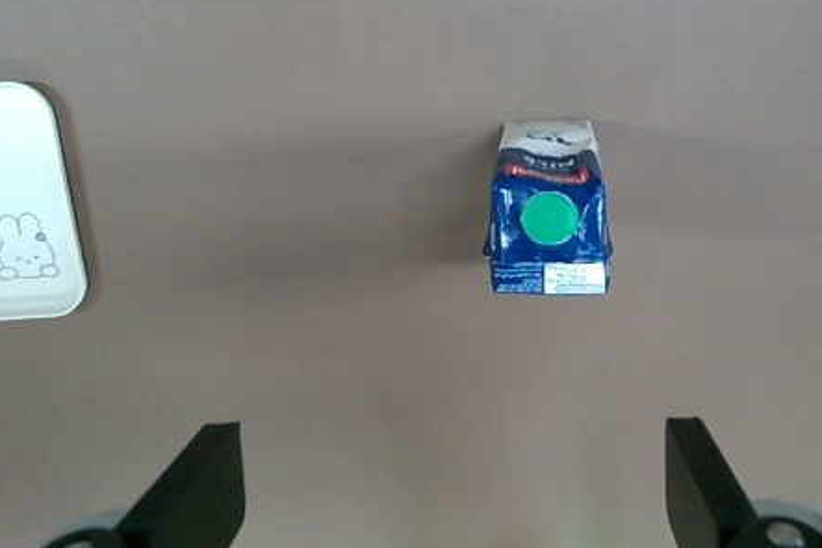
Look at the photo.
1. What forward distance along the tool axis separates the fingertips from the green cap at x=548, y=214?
27.3 centimeters forward.
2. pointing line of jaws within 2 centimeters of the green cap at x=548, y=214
no
